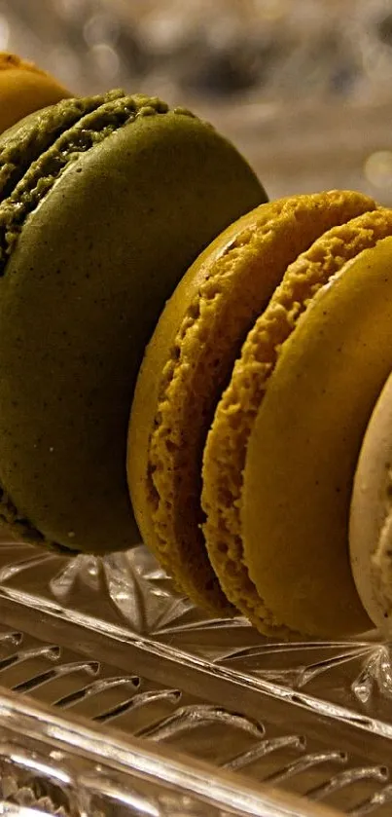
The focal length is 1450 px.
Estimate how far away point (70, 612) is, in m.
0.175
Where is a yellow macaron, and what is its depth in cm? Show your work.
Pixel: (205, 374)
Edge pixels: (151, 545), (275, 203)
Span in the image = sqrt((275 - 151)^2 + (545 - 203)^2) = 364 px
Physical span ≈ 3.7 cm
Distance from the camera = focal length * physical span / span in the image = 1450 * 3.7 / 364 = 14.7 cm
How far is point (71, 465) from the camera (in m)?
0.157
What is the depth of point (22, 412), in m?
0.153
